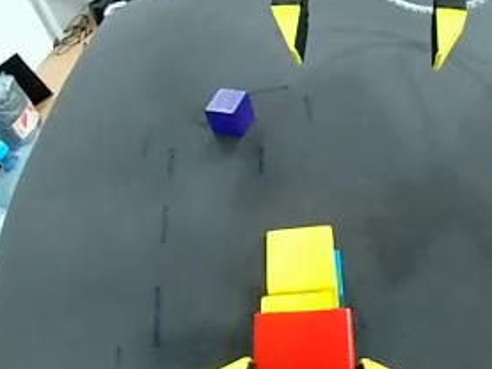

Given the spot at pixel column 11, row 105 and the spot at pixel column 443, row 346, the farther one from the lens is the spot at pixel column 11, row 105.
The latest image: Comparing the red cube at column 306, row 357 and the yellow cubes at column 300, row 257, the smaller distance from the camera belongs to the red cube.
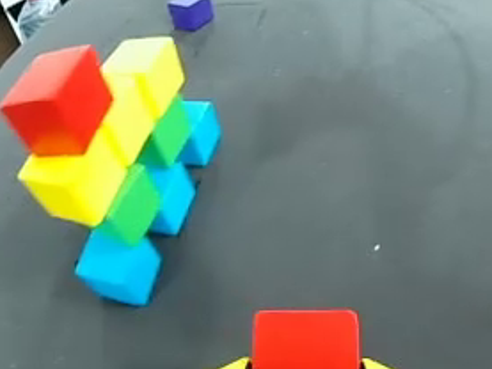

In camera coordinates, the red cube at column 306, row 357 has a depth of 0.10 m.
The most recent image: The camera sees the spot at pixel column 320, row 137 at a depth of 0.24 m.
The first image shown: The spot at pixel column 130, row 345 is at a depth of 0.25 m.
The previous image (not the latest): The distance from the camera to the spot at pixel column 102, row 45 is 0.56 m.
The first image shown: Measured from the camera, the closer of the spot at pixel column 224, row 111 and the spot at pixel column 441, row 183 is the spot at pixel column 441, row 183.
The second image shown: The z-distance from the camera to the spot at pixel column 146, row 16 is 0.40 m.
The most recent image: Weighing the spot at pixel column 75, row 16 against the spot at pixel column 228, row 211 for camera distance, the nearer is the spot at pixel column 228, row 211.
